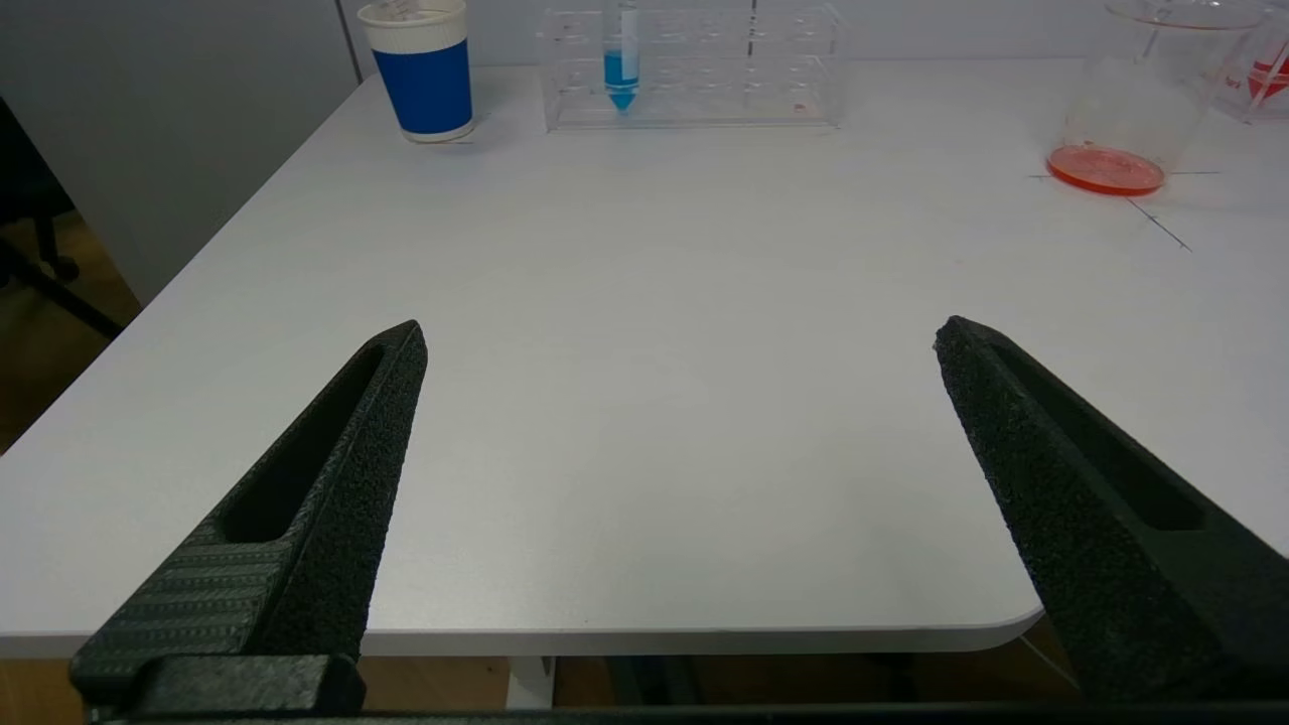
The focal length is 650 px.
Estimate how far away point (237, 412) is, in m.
0.30
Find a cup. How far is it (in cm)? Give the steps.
Location: (425, 65)
Edge pixels: (379, 73), (468, 67)
Span in pixels = √((468 − 379)² + (73 − 67)²) = 89 px
Physical span ≈ 6.7 cm
Distance = focal length × physical span ÷ span in pixels = 650 × 6.7 ÷ 89 = 48.9 cm
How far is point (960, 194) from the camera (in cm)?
43.5
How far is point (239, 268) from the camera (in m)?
0.39
